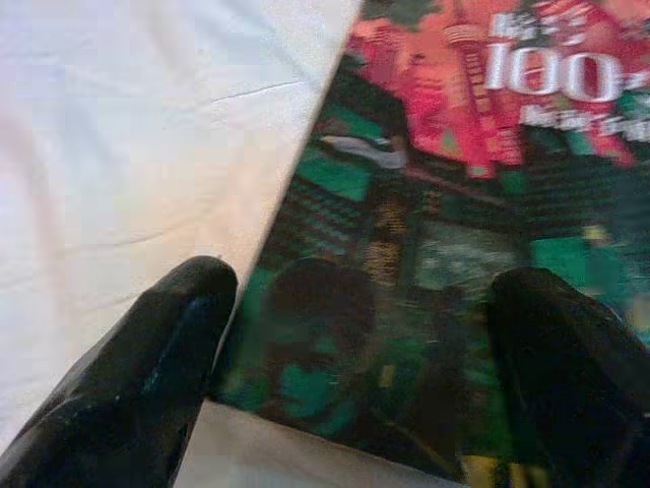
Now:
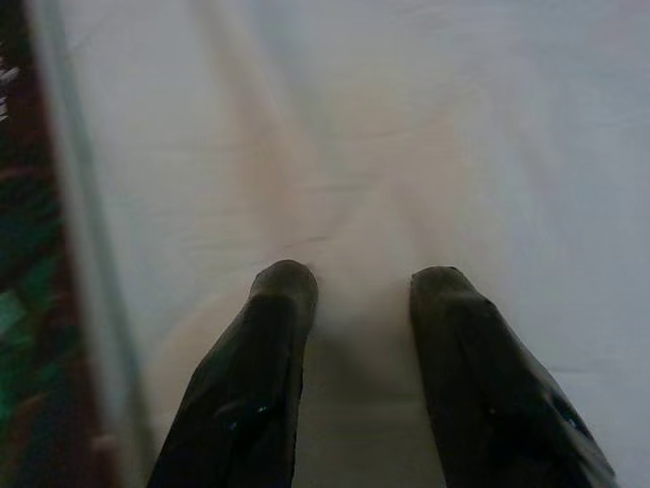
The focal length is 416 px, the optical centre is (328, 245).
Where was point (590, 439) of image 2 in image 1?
on the gripper
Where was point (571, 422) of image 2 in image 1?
on the gripper
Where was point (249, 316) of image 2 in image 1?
on the gripper
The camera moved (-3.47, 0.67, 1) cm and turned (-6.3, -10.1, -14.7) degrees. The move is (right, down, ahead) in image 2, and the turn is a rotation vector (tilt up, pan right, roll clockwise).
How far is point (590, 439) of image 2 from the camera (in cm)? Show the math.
In image 1: it moves with the camera, so can't triangulate
Depth by eye ~ 6.2 cm
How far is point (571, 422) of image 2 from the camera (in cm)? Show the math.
In image 1: it moves with the camera, so can't triangulate
Depth by eye ~ 6.1 cm
